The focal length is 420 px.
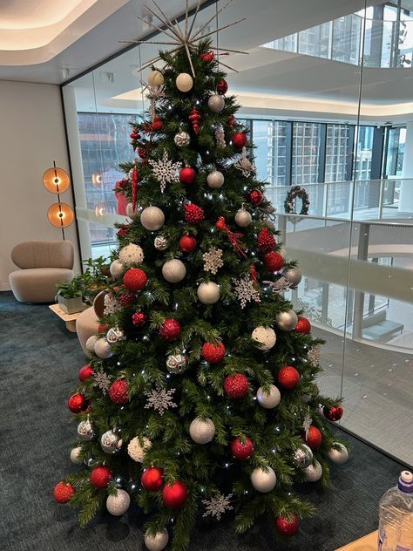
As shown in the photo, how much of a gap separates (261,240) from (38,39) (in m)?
5.02

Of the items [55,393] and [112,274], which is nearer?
[112,274]

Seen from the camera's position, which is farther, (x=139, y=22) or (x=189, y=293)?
(x=139, y=22)

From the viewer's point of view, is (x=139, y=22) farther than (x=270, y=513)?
Yes

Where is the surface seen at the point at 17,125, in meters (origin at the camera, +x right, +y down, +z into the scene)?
(-2.90, -2.31, 6.52)

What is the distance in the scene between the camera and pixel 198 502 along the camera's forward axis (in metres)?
2.17

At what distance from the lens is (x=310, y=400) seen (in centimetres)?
229

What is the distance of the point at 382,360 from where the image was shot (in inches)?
114

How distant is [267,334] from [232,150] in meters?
0.88

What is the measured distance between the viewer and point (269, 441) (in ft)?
6.63

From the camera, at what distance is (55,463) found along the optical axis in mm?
2623

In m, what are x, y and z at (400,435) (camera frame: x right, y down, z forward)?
(1.26, 1.04, 2.76)

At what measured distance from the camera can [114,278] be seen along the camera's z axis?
2.18m

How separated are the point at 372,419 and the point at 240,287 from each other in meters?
1.67

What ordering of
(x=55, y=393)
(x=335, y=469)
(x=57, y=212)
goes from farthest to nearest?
(x=57, y=212)
(x=55, y=393)
(x=335, y=469)

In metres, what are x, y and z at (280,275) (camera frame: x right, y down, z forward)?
(0.39, 0.00, 2.20)

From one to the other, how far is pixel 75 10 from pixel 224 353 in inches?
169

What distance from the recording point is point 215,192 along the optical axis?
1.97 meters

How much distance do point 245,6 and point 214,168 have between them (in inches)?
69.7

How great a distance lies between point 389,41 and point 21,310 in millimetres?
5123

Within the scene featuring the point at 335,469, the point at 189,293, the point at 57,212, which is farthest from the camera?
the point at 57,212

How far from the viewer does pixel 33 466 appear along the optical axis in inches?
102

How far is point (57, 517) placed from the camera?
7.22ft
